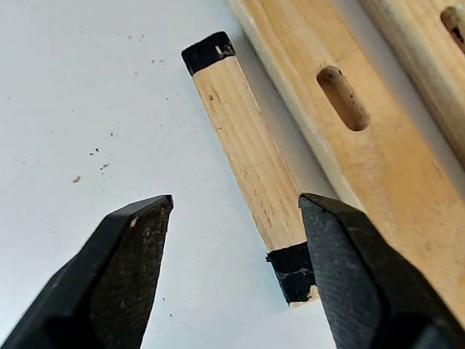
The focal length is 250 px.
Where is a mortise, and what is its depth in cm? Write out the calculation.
Location: (341, 94)
Endpoints: (324, 69), (363, 129)
Size in the image = sqrt((363 - 324)**2 + (129 - 69)**2) = 72 px
True size ~ 3.8 cm
Depth = focal length * true size / size in the image = 250 * 3.8 / 72 = 13.2 cm
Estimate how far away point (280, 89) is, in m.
0.142
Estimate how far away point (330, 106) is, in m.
0.127
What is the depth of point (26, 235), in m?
0.156
